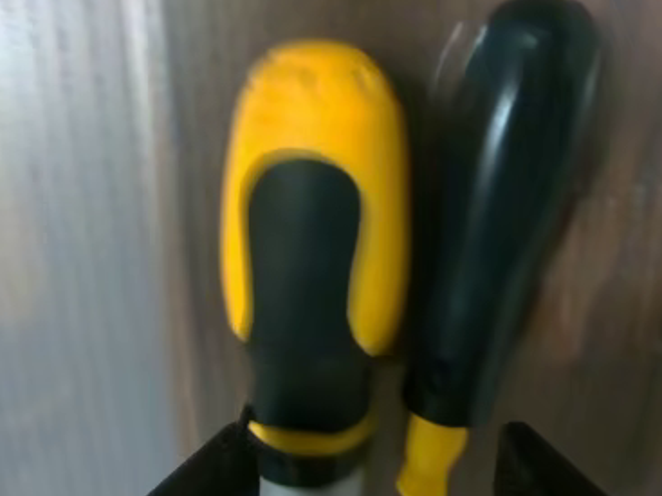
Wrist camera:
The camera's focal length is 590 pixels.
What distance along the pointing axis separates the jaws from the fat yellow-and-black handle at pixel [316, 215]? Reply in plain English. The forward offset of the fat yellow-and-black handle at pixel [316, 215] from the gripper's fingertips along the approach axis is 0.008 m.
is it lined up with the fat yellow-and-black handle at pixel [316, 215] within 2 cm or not no
